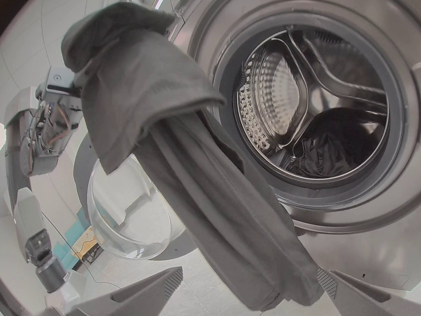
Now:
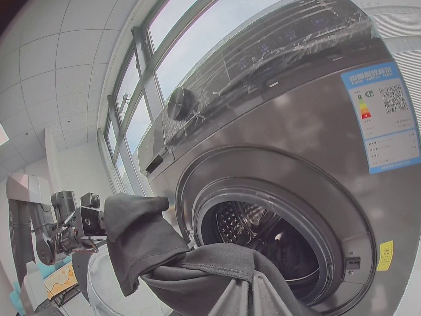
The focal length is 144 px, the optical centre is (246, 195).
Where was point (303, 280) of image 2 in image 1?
[353, 173]
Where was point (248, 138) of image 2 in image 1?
out of view
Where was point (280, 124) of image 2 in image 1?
out of view
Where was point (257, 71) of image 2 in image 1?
out of view
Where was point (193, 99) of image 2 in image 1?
out of view
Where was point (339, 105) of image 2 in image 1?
out of view
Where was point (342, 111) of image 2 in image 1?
out of view
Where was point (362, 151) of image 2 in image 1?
out of view
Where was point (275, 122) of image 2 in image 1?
out of view
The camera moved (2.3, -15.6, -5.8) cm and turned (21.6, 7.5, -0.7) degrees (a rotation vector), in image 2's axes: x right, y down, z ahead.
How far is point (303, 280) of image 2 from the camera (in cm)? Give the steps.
In image 1: (353, 173)
Lens distortion: too large to triangulate
Estimated depth ≈ 30.9 cm
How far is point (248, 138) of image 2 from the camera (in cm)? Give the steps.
In image 1: out of view, so can't triangulate
Estimated depth ≈ 18.1 cm
